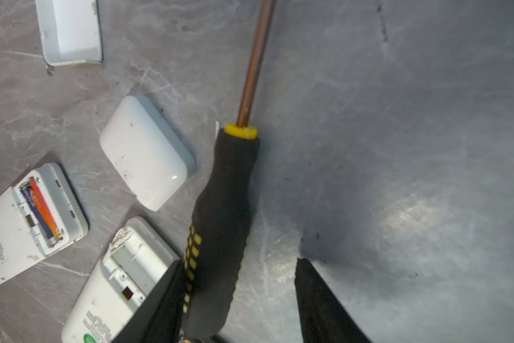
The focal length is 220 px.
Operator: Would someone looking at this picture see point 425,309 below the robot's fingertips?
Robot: yes
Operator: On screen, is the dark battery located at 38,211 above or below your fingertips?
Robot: above
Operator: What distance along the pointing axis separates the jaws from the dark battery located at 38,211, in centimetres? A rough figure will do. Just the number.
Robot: 6
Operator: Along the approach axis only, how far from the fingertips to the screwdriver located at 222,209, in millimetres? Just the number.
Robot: 8
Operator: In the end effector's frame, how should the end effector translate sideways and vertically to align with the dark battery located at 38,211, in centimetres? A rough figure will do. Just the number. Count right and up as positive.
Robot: (-14, -2)
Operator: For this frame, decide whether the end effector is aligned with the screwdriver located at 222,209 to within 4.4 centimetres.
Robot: yes
